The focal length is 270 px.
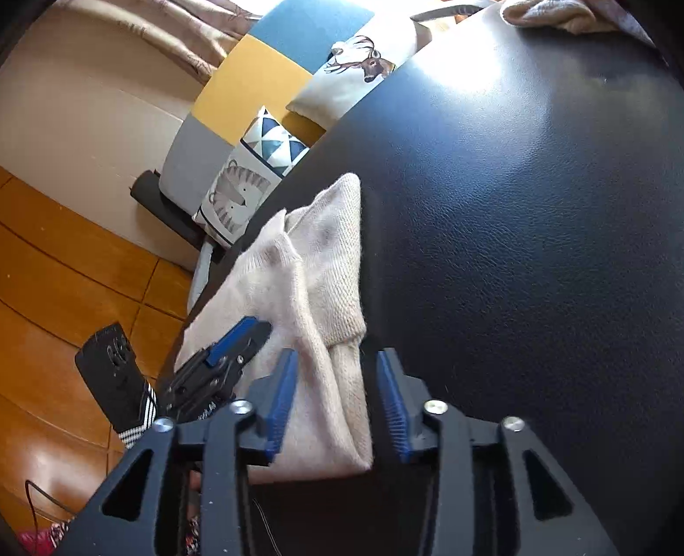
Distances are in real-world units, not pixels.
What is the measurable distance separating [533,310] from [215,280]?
0.540 metres

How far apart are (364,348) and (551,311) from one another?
0.104 m

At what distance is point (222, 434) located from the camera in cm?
6.2

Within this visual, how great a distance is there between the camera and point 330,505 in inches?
4.52

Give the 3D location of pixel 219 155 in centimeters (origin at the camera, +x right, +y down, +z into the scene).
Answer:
(-45.4, -46.4, 85.6)

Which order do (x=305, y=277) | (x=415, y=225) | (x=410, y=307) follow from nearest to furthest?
(x=410, y=307) < (x=415, y=225) < (x=305, y=277)

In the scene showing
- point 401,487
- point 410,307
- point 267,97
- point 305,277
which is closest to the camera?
point 401,487

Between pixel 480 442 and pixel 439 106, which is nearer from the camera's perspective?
pixel 480 442

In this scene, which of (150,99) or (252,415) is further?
(150,99)

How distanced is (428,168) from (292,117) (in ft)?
2.556

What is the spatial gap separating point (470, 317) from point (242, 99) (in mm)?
989

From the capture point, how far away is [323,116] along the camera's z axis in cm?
69.4

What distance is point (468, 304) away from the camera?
0.380 ft

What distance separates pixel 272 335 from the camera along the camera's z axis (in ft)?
0.634

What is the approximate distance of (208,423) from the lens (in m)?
0.069

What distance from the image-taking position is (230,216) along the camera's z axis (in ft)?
2.870

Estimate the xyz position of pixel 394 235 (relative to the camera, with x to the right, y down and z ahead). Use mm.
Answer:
(34, -28, 174)

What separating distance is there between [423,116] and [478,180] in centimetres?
11.3

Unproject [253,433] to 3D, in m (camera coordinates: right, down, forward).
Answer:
(-0.027, 0.048, 0.070)

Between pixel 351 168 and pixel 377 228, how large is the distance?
10.7 centimetres

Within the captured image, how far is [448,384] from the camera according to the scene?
0.347 ft

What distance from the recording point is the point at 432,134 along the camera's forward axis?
0.187 m

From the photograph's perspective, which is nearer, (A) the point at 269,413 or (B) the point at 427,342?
(A) the point at 269,413
